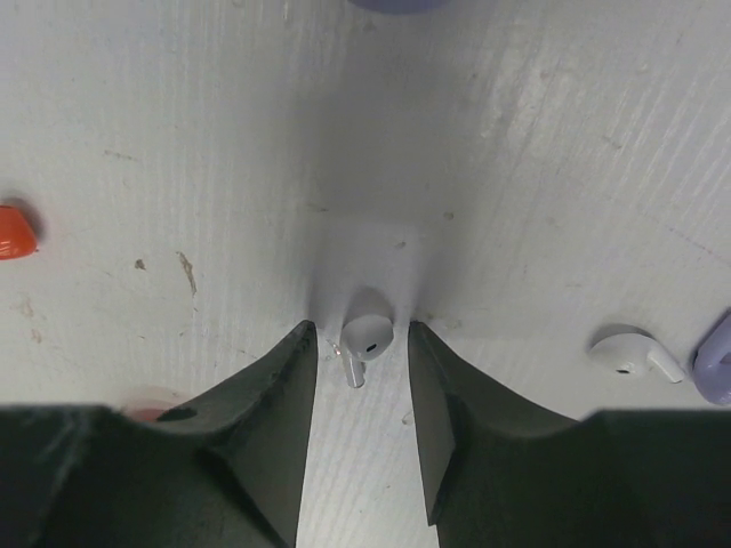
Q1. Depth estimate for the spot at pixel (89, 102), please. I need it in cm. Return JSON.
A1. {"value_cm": 12.0}

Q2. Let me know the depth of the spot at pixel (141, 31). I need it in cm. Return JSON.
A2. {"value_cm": 11.0}

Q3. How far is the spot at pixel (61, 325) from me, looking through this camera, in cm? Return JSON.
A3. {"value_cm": 16.3}

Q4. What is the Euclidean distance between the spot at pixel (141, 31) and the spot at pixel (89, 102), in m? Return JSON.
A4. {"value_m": 0.026}

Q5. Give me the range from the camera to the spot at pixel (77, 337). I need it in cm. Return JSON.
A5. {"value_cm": 16.5}

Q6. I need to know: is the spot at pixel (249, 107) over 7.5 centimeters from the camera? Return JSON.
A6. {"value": true}

